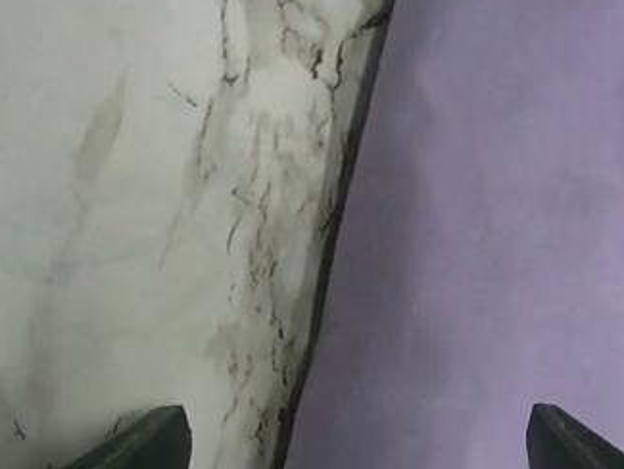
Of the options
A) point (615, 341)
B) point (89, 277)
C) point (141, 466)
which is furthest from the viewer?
point (615, 341)

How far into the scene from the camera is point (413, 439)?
16.4 cm

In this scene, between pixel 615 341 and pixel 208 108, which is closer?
pixel 208 108

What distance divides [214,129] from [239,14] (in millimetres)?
24

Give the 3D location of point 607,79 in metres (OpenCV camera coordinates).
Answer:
(0.078, -0.041, 0.199)

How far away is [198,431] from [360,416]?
3.5cm

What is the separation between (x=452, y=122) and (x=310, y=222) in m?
0.039

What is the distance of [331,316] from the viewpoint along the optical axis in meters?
0.169

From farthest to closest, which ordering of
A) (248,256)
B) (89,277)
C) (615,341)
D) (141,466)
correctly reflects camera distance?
1. (615,341)
2. (248,256)
3. (89,277)
4. (141,466)

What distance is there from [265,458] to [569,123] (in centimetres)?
11.2

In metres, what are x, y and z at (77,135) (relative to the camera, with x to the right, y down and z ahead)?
(-0.041, -0.017, 0.141)

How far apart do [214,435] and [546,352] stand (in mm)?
87

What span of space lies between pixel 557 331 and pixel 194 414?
0.314 ft

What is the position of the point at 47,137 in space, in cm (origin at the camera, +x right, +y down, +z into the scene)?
(-4.5, -1.6, 13.7)

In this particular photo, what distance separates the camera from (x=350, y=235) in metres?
0.170

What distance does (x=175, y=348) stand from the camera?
0.511ft

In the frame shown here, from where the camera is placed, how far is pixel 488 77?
0.579 ft

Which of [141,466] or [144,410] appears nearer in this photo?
[141,466]

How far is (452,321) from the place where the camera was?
0.554 feet

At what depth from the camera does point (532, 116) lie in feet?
0.601

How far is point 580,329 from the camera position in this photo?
0.199 meters

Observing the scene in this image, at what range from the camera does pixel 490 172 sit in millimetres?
176

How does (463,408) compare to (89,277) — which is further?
(463,408)
